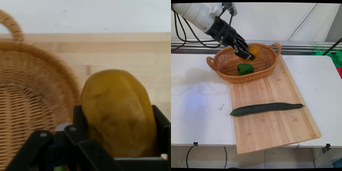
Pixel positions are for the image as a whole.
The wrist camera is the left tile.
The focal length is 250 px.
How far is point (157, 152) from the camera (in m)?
0.150
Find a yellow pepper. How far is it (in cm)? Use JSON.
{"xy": [117, 112], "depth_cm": 14.8}
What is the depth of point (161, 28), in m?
0.468
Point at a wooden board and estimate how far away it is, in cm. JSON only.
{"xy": [118, 54], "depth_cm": 44.4}
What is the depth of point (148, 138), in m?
0.147
